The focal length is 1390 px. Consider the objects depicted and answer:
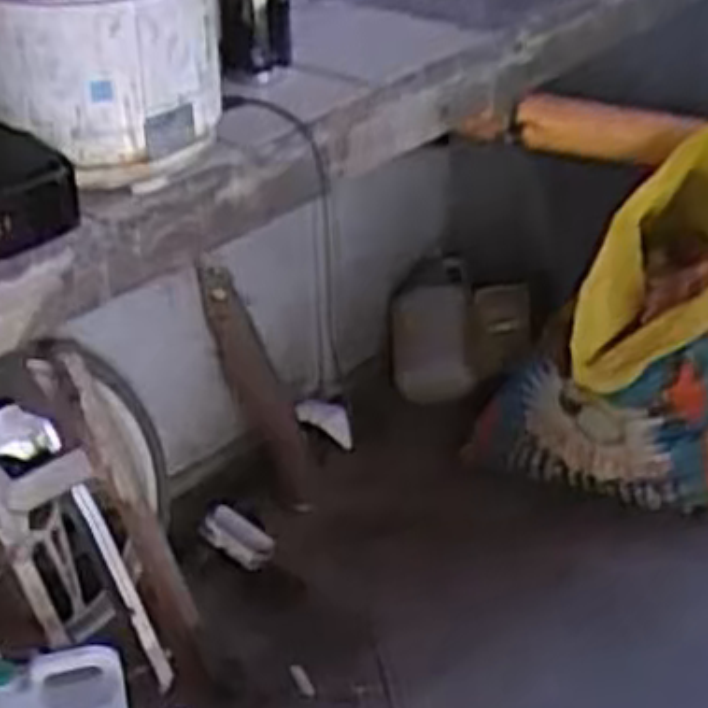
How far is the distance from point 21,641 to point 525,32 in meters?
1.015

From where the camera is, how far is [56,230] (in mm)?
1234

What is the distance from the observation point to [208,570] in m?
2.140

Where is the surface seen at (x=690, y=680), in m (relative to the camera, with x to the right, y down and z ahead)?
(0.486, 0.474, 2.044)

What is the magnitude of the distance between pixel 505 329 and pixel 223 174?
1.298m

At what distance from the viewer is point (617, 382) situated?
2099 mm

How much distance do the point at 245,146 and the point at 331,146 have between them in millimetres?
130

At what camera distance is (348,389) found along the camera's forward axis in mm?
2554

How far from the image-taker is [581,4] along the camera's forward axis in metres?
1.800

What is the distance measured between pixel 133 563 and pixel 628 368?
77.3 cm

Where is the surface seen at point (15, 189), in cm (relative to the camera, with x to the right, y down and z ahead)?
(-29.7, -14.5, 122.5)

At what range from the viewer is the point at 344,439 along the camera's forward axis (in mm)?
2470

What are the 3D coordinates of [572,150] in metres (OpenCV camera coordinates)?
(0.337, -0.314, 2.279)

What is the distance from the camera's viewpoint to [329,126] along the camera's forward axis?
1477mm

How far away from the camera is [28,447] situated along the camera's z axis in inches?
74.15

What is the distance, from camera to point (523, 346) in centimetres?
260.3

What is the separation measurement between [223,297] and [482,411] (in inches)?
19.12

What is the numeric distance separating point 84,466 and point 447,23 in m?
0.743
